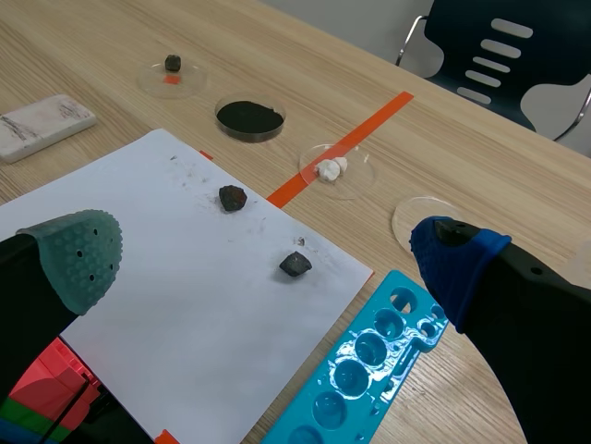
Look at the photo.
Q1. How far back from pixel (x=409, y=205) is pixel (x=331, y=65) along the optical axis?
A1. About 179 mm.

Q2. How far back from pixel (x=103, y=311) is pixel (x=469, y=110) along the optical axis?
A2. About 266 mm.

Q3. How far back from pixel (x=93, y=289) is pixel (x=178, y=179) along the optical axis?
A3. About 284 mm.

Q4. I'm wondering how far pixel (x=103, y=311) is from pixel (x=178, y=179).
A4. About 153 mm.

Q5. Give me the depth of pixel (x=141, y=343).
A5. About 274 mm.

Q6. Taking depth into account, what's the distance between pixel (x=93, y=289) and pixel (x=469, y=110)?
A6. About 583 mm.

